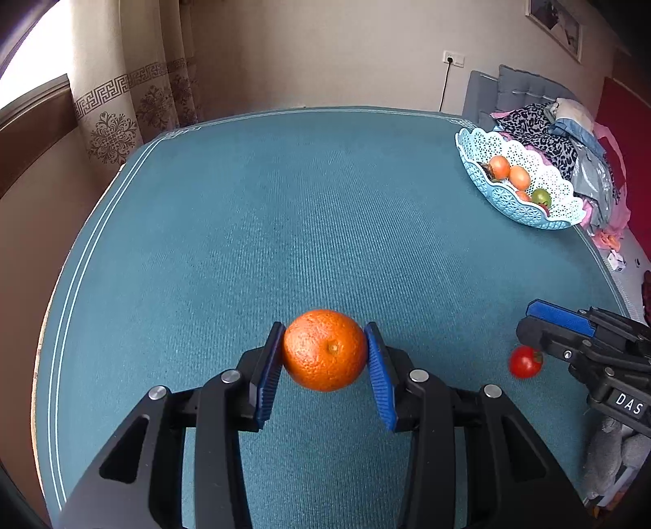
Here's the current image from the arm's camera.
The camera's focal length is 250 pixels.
**I'd like to know the width of the orange @ [324, 344]. Tell me briefly.**
Somewhere near 3.6 cm.

**Give me the range from the camera to the light blue lattice basket. Tell me briefly.**
It's about 30.5 cm away.

